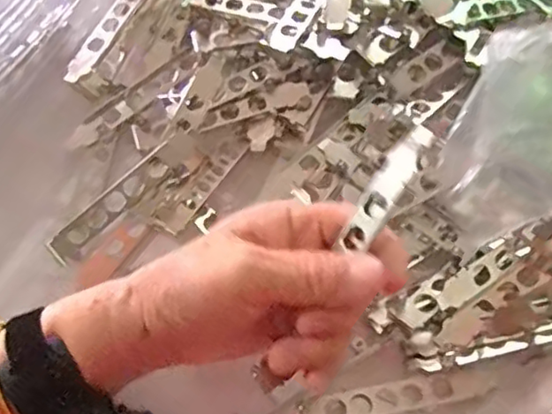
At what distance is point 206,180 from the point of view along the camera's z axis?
1.328 ft

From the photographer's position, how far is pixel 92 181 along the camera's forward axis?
0.411 m

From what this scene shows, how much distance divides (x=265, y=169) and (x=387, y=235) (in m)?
0.130

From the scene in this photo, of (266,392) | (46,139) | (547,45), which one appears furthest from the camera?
(46,139)

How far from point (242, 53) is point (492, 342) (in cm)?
24.8

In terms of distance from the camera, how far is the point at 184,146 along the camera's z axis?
405 millimetres

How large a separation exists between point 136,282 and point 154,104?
16.4 cm

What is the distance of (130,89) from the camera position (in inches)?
16.84

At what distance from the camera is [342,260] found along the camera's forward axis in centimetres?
27.9

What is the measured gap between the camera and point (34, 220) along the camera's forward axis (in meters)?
0.398

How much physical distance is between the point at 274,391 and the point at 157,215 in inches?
5.36

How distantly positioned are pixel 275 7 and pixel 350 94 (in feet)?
0.280

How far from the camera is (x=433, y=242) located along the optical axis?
1.269 feet

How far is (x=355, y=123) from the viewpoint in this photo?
16.47 inches

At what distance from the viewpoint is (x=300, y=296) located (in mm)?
275

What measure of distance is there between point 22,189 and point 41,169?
0.061ft

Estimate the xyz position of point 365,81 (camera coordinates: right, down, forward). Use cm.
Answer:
(5.9, -8.3, 42.3)

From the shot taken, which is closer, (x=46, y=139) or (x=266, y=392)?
(x=266, y=392)

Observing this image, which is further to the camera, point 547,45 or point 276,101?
point 276,101

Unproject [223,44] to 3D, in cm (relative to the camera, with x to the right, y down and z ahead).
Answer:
(-3.8, -11.0, 42.7)

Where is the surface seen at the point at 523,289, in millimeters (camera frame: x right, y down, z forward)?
(149, 51, 375)

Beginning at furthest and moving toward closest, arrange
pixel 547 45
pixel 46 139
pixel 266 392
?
1. pixel 46 139
2. pixel 266 392
3. pixel 547 45
